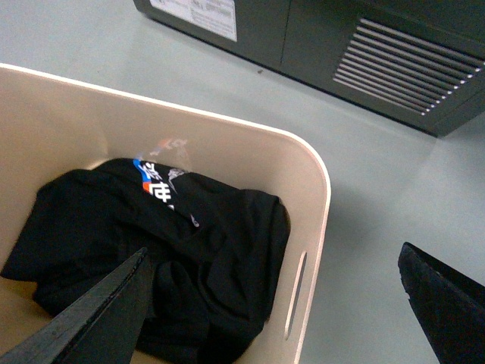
sideways move to the black garment @ x=214, y=236 (centimeters; count right as positive) ... -4.3
the vent grille left/right from fingers (centimeters; use signs: + is right) ... 20.7
the vent grille forward separation from fingertips along the gripper's axis (centimeters) ... 33.9
